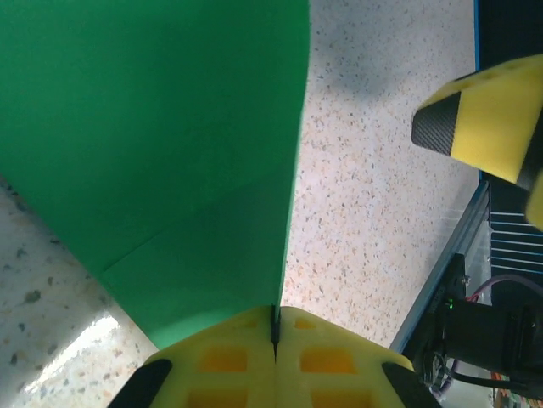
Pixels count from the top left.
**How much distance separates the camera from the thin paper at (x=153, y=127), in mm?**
Its depth is about 99 millimeters.

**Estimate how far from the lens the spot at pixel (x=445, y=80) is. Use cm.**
34.9 centimeters or so.

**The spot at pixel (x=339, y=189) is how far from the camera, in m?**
Looks like 0.201 meters.

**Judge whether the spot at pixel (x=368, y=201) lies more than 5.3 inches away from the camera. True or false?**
True.

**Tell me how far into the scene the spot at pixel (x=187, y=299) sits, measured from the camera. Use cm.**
I'd estimate 10.8 centimeters.

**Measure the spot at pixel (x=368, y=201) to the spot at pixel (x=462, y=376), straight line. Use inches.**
Around 9.6 inches.

